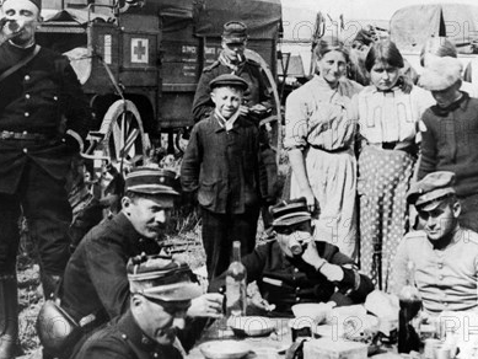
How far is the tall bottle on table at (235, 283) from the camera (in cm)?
387.9
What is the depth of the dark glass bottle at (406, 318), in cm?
330.1
